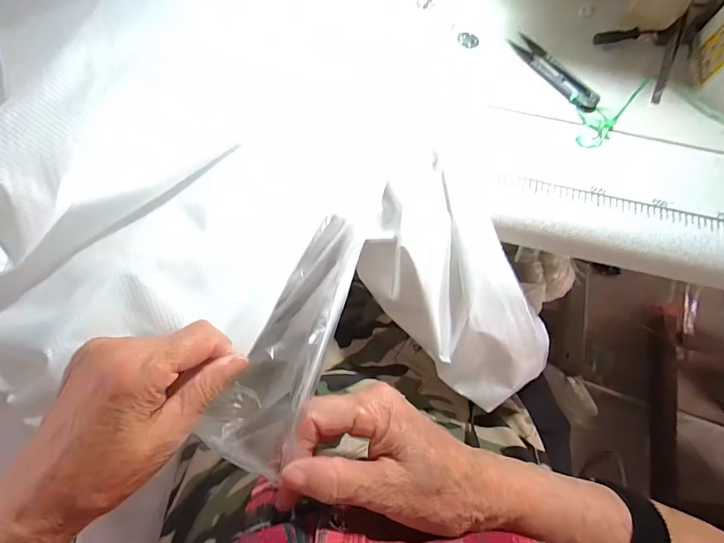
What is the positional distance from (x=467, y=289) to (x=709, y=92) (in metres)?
0.273

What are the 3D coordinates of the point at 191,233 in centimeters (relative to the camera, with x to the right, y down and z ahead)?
(-11.1, -2.5, 26.2)

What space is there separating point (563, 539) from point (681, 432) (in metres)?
0.934

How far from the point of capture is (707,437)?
865 millimetres

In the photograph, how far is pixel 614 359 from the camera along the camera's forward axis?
2.894 ft

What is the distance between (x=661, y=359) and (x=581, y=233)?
73.6 cm

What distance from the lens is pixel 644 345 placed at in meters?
0.908

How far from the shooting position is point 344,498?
0.206 metres

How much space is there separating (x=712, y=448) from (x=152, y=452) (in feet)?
3.529

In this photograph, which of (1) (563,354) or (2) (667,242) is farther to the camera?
(1) (563,354)

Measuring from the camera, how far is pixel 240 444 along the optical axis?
0.785 feet

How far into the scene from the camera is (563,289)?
507 millimetres

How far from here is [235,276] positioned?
262mm

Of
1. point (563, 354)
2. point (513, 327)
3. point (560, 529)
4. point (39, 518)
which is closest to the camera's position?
point (39, 518)

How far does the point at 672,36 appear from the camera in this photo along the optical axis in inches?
15.04

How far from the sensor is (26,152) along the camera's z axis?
22.5 centimetres

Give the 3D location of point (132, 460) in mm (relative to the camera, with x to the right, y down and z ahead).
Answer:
(-110, 90, 191)

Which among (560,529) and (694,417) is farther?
(694,417)

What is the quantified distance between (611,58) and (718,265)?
20.6 cm

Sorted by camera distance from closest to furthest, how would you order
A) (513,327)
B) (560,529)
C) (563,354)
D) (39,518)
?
1. (39,518)
2. (560,529)
3. (513,327)
4. (563,354)

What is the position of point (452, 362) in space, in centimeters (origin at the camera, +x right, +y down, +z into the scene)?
(7.7, 7.8, 35.1)

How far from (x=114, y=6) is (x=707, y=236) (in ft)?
1.475

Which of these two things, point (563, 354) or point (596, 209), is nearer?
point (596, 209)
